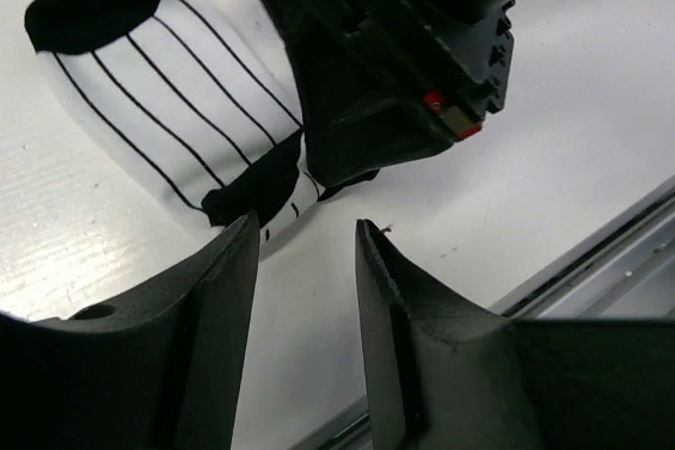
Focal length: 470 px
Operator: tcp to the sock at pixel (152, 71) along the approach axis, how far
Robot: 99 mm
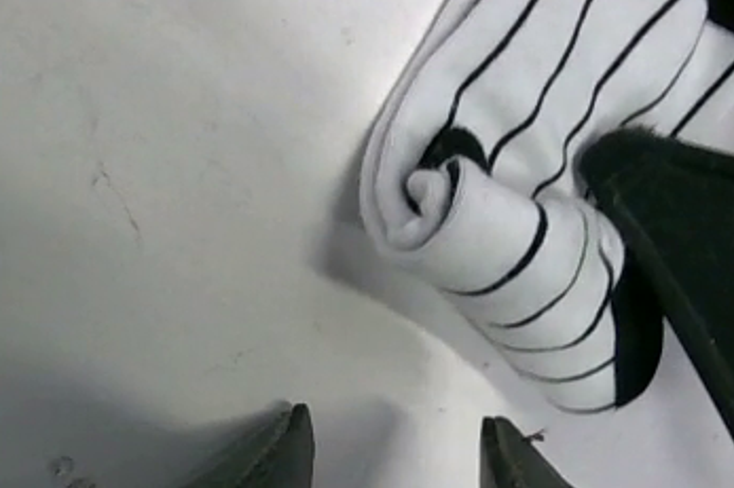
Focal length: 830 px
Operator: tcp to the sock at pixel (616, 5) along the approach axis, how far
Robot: 81 mm
